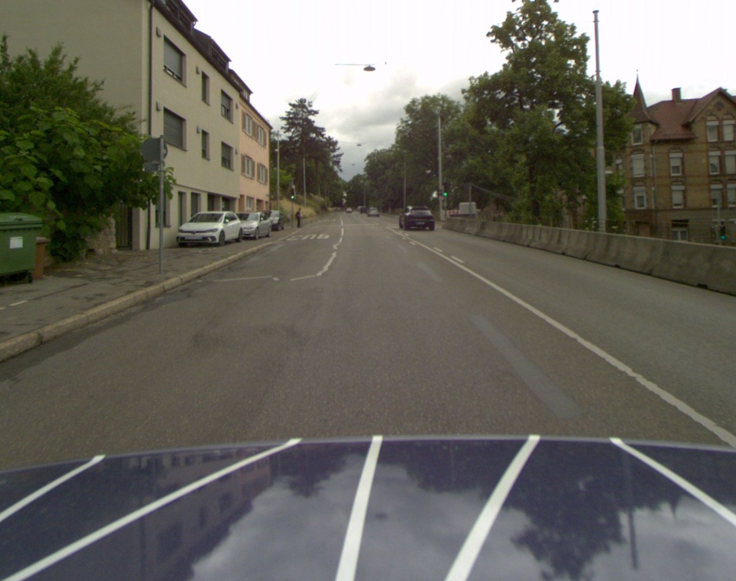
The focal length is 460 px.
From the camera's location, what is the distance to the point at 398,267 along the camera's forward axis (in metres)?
11.4

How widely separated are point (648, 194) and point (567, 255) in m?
37.0

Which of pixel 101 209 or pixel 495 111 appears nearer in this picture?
pixel 101 209

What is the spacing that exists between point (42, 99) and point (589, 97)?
21.9 metres

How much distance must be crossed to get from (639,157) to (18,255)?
49143 millimetres

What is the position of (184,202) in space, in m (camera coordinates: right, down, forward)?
(-8.09, -3.93, 20.38)

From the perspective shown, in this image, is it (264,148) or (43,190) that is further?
(264,148)

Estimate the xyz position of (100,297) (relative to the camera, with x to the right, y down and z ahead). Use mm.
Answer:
(-4943, 85, 8885)

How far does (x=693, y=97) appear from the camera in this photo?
44.6 m

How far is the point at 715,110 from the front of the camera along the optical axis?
41193 millimetres

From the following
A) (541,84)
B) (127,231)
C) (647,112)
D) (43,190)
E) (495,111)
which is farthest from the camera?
(647,112)

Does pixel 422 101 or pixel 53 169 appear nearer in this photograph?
pixel 53 169

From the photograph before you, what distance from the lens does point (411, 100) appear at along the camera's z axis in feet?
171

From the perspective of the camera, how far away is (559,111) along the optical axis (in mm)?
21238

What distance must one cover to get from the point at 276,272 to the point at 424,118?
44731 millimetres

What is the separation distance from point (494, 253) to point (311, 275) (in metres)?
5.85

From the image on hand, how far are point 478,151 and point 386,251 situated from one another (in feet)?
101

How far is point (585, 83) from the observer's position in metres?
21.1

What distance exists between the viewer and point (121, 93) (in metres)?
15.6

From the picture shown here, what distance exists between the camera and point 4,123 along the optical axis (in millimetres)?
10534

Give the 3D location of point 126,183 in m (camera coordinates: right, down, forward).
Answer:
(-6.53, -2.91, 12.39)

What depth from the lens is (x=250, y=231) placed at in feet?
74.7

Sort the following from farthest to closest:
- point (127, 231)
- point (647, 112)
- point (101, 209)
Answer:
point (647, 112) → point (127, 231) → point (101, 209)
